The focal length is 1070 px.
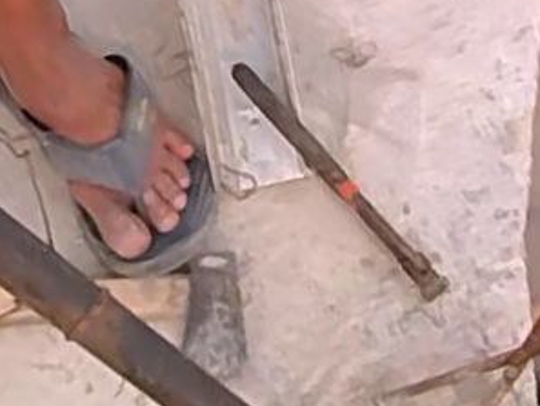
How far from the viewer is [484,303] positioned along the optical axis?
0.790 m

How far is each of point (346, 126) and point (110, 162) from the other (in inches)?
7.69

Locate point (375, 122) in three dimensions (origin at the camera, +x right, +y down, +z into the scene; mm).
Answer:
(86, -65, 864)

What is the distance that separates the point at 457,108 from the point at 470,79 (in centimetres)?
3.0

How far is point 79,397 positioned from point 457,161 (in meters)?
0.343

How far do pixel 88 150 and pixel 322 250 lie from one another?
19.3 centimetres

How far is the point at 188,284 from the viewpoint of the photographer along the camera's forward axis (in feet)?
2.559

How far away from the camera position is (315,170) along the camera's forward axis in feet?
2.598

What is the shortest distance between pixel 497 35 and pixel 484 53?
0.067 ft

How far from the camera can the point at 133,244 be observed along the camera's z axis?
78.6 cm

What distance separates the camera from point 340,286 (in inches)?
31.50

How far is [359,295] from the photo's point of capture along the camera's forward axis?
0.796 meters

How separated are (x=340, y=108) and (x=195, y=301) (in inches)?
8.21

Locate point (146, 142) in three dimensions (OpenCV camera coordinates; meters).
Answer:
(-0.093, -0.046, 0.801)

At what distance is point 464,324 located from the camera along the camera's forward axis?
0.781 metres

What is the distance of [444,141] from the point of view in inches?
33.67

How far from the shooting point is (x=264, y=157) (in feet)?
2.716

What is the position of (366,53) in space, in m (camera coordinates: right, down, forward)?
(0.082, -0.127, 0.900)
